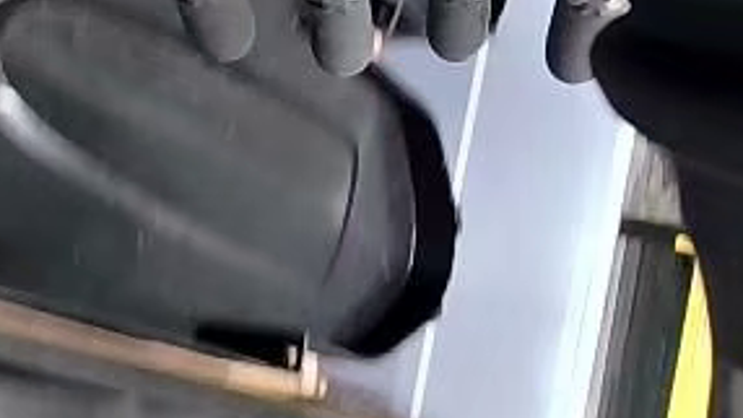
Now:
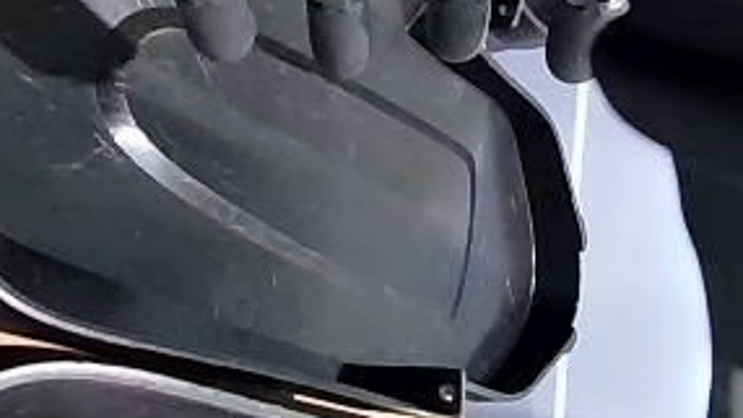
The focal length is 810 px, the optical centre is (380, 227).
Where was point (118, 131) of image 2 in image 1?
out of view
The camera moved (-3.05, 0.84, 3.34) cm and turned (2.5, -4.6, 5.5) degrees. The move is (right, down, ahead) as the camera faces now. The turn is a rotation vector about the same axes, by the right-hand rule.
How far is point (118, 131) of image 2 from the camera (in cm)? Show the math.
Match in image 1: out of view, so can't triangulate
Depth by eye ≈ 24.3 cm
